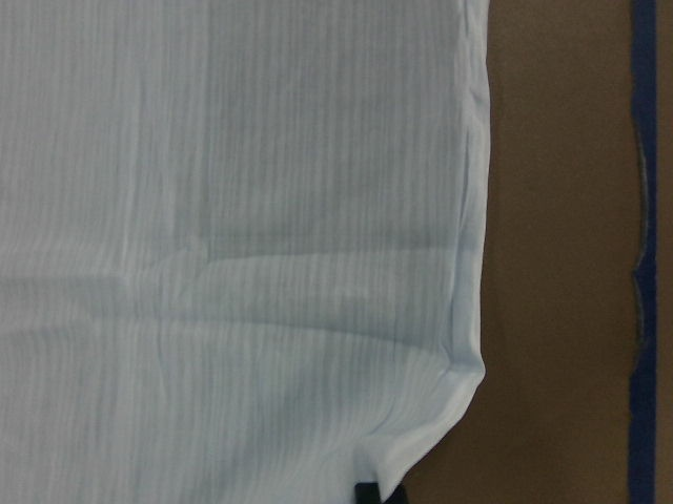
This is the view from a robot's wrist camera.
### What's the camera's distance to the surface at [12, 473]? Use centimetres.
About 22.7 centimetres

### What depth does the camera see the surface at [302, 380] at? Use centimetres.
About 21.0 centimetres

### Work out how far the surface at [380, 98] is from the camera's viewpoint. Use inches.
About 8.3 inches

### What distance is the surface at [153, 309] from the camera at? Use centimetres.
About 22.1 centimetres

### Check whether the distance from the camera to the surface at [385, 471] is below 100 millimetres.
Nope

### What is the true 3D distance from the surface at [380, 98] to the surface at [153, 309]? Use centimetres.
About 13.8 centimetres

